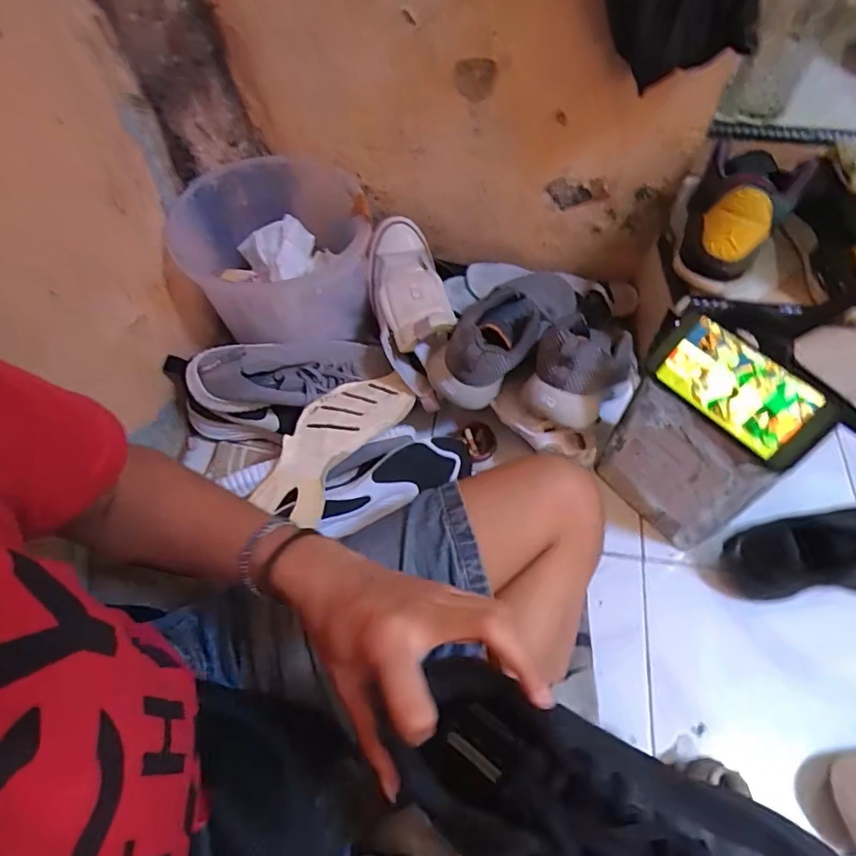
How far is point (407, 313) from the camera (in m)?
0.677
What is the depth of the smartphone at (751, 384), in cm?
50.3
